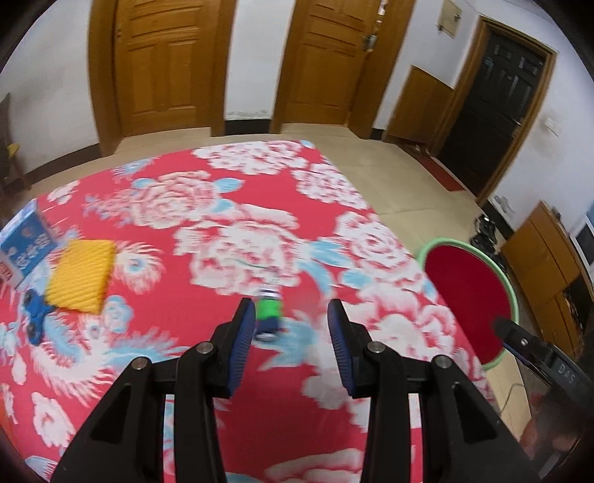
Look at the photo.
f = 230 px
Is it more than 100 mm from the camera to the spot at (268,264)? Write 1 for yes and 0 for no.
1
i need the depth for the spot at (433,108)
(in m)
Estimated at 1.754 m.
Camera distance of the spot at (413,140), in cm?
Around 209.3 cm.
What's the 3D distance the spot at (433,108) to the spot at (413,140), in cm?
Straight line: 46.7 cm.
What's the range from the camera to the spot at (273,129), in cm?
Depth: 161.7 cm.
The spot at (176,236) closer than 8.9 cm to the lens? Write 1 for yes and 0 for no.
0
